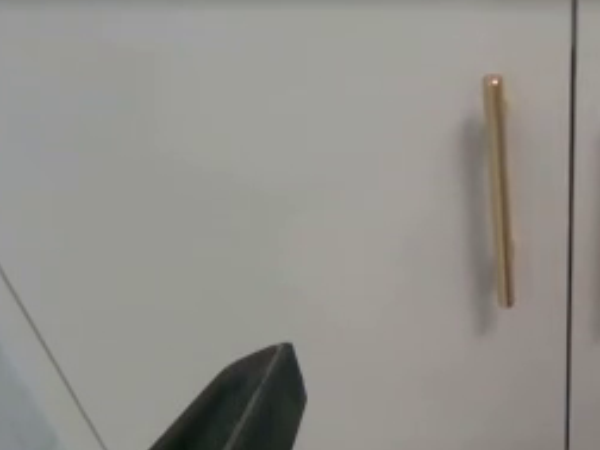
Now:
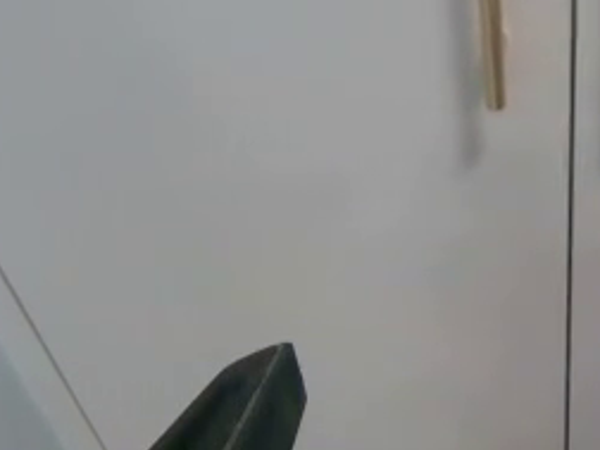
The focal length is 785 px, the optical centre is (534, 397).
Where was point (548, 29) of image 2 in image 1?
[551, 241]
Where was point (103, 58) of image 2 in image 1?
[180, 255]
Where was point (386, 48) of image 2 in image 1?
[417, 252]
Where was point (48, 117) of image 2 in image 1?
[130, 295]
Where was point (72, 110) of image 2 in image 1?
[151, 290]
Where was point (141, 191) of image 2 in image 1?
[205, 349]
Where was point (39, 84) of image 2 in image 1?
[125, 272]
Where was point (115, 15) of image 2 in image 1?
[192, 226]
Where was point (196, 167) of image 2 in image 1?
[253, 333]
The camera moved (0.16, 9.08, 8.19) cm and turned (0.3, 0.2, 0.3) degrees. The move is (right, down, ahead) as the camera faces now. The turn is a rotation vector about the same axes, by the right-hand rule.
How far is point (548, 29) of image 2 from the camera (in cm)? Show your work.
In image 1: (551, 241)
Lens distortion: small
Corrected for the turn = (551, 241) rotated by (-0.3, -0.2, -0.3) degrees = (547, 245)
Disparity in y = 245 - 29 = 216 px
Pixels from centre = 245 - 397 = -152 px
Depth = (focal length × move down - pixels from centre × move ahead) / disparity = (785 × 9.08 - (-152) × 8.19) / 216 = (7127.8 - (-1244.88)) / 216 = 8372.68 / 216 = 38.8 cm
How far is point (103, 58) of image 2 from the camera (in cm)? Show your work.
In image 1: (180, 255)
Lens distortion: small
Corrected for the turn = (180, 255) rotated by (-0.3, -0.2, -0.3) degrees = (176, 261)
Disparity in y = 261 - 58 = 203 px
Pixels from centre = 261 - 397 = -136 px
Depth = (focal length × move down - pixels from centre × move ahead) / disparity = (785 × 9.08 - (-136) × 8.19) / 203 = (7127.8 - (-1113.84)) / 203 = 8241.64 / 203 = 40.6 cm
